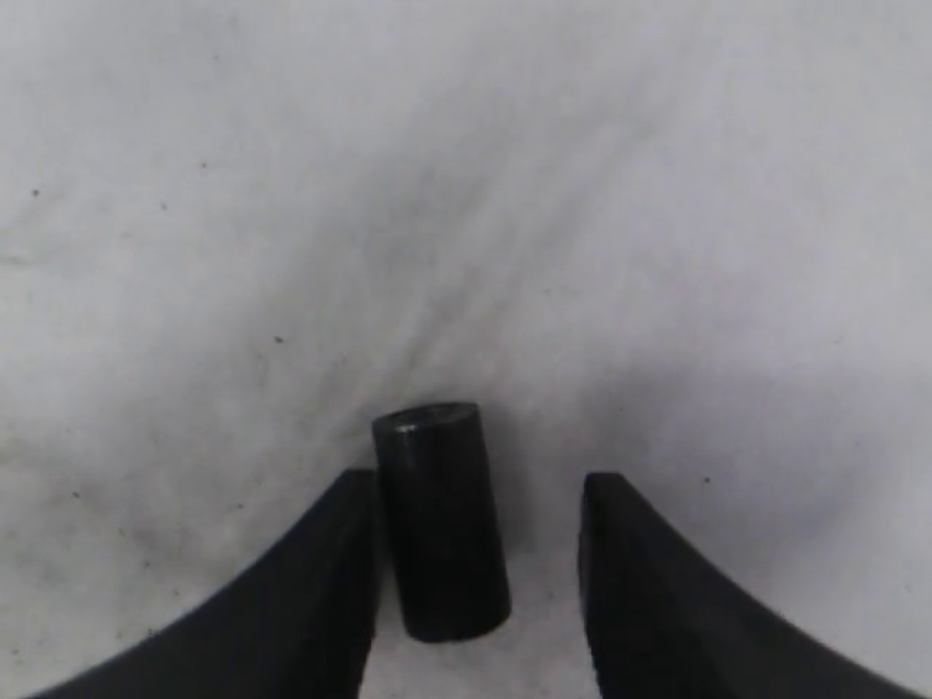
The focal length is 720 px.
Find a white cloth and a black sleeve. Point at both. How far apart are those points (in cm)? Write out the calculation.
White cloth: pixel (439, 175), depth ≈ 12.6 cm
Black sleeve: pixel (440, 516), depth ≈ 11.2 cm
Offset across the image ≈ 5.6 cm
Depth offset = 12.6 − 11.2 = 1.4 cm
Total distance = √(offset across the image² + depth offset²) = √(5.6² + 1.4²) = 5.8 cm
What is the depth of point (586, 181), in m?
0.130
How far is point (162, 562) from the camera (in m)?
0.120
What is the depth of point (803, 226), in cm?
13.7
